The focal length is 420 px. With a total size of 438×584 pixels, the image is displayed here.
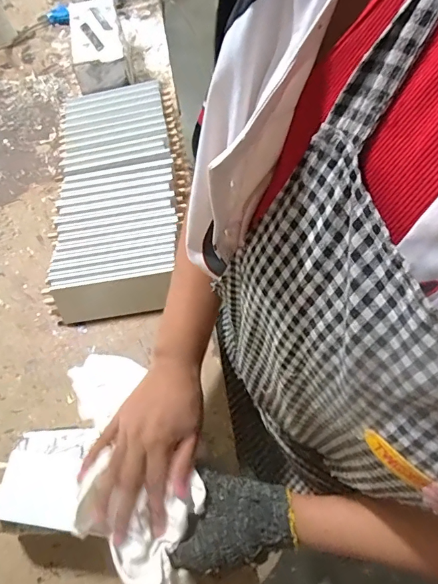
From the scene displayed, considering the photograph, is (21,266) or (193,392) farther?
(21,266)

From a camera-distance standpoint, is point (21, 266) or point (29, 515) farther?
point (21, 266)

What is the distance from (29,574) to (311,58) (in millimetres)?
560

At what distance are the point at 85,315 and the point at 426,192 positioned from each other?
50.8 cm

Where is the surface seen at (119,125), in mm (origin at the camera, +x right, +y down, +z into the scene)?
(-179, -299, 726)

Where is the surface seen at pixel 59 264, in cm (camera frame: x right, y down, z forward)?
(-22.7, -4.0, 58.3)

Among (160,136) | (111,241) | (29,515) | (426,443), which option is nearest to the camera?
(426,443)

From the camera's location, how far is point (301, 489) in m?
0.581

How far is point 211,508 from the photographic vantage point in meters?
0.413

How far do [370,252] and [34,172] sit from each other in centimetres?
72.4

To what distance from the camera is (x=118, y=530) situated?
392mm

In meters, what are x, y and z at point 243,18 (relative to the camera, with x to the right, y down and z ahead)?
(0.013, -0.154, 0.229)

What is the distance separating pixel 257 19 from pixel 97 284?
413 mm

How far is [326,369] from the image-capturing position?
0.272 meters

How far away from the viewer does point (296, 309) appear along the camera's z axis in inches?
10.52

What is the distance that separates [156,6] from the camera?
3.367 feet

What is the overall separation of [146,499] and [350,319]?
0.289 m

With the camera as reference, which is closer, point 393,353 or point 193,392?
point 393,353

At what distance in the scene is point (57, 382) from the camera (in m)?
0.564

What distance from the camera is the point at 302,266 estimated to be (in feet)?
0.826

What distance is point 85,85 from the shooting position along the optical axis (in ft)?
2.500

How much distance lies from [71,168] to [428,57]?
611 millimetres

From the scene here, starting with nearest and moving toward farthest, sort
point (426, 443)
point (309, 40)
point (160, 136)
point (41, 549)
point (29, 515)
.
1. point (309, 40)
2. point (426, 443)
3. point (29, 515)
4. point (41, 549)
5. point (160, 136)
